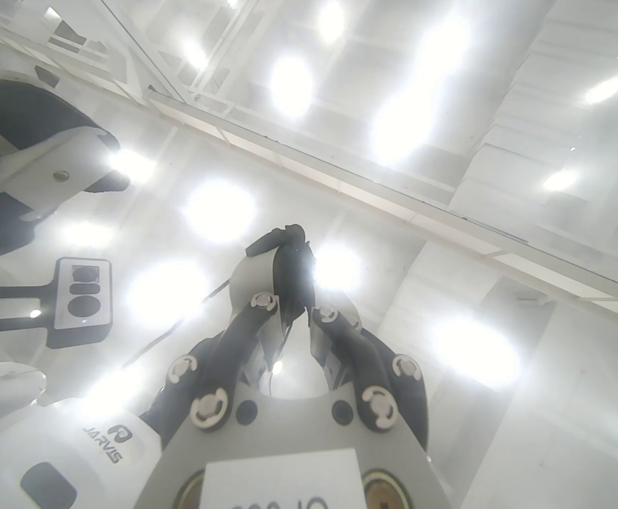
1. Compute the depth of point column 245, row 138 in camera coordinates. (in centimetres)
Roughly 444.1 cm from the viewpoint.
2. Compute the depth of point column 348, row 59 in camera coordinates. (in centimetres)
Roughly 471.4 cm from the viewpoint.
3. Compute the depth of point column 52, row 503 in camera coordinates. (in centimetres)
Roughly 24.2 cm from the viewpoint.
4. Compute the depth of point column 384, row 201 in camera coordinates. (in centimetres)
Roughly 469.1 cm from the viewpoint.
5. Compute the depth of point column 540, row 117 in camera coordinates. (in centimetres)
Roughly 409.0 cm from the viewpoint.
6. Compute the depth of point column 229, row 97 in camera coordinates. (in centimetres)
Roughly 463.7 cm from the viewpoint.
